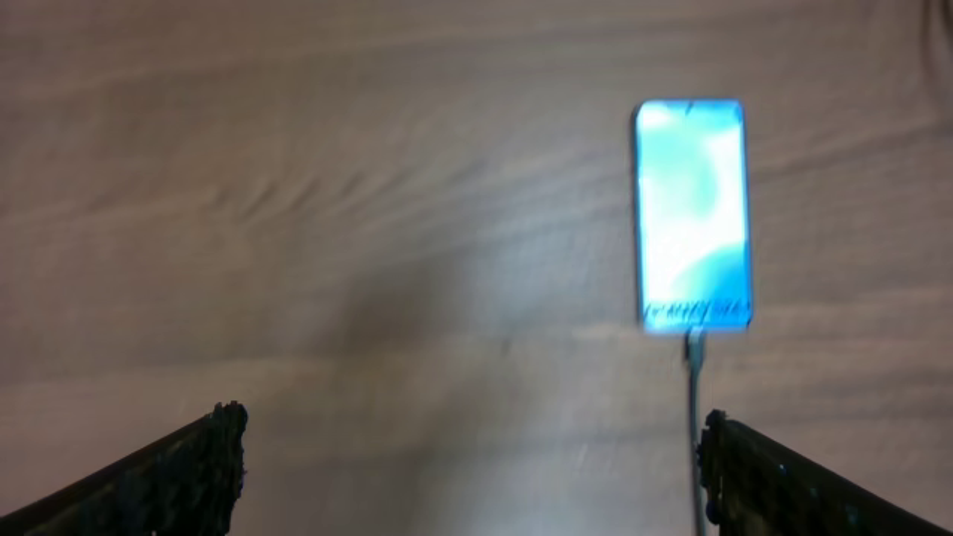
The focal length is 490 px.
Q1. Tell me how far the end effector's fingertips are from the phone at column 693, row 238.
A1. About 0.282 m

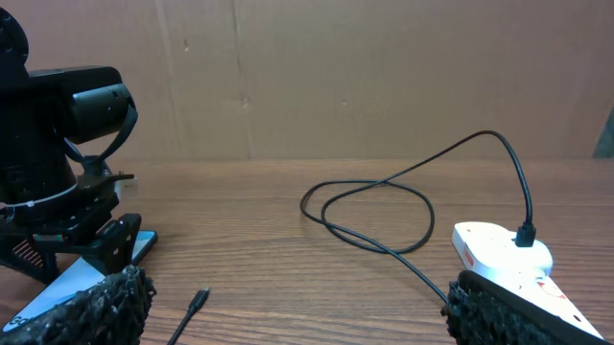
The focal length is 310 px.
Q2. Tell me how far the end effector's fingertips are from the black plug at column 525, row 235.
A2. About 0.284 m

